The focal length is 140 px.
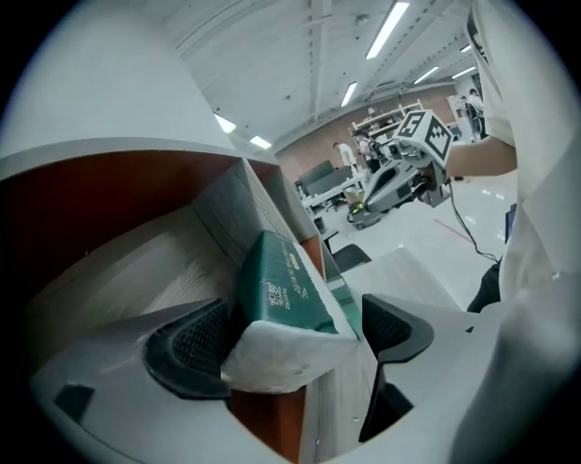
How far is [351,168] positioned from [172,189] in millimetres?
2634

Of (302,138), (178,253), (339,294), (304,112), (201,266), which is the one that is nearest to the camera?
(178,253)

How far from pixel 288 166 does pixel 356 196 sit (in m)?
3.29

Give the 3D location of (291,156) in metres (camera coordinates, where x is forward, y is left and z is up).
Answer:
(4.697, 0.063, 2.806)

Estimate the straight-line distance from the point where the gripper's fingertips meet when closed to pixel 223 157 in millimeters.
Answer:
172

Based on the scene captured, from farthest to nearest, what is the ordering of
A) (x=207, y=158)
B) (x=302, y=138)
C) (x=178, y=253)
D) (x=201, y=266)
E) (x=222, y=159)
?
(x=302, y=138) → (x=201, y=266) → (x=178, y=253) → (x=222, y=159) → (x=207, y=158)

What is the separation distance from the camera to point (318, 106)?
321.8 centimetres

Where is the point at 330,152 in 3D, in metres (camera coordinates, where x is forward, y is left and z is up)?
(4.370, -1.320, 2.811)

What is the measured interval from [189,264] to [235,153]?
6.97 inches

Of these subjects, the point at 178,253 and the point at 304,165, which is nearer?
the point at 178,253

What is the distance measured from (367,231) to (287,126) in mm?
4160

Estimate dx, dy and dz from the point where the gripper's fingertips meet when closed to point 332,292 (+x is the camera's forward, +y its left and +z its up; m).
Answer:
(0.171, -0.078, -0.080)

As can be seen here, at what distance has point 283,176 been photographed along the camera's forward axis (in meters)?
0.43

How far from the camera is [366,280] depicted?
536 millimetres

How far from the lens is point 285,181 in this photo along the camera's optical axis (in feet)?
1.42

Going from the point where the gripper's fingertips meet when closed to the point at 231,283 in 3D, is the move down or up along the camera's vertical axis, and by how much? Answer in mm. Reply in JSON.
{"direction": "down", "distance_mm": 43}

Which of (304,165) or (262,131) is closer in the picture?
(262,131)

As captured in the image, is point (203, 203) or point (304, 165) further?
point (304, 165)

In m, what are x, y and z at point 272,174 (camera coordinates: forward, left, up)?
(0.429, 0.068, 0.190)

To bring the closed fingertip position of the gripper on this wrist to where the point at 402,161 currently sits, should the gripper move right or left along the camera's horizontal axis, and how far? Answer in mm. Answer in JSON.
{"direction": "right", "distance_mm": 187}

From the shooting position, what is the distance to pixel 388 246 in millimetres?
1653

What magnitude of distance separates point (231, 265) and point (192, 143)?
222 millimetres

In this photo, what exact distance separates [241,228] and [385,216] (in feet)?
9.01

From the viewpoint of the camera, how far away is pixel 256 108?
227.6cm

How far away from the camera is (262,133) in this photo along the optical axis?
11.856ft

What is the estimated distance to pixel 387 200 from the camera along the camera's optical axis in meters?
0.20

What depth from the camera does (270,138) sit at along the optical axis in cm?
419.7
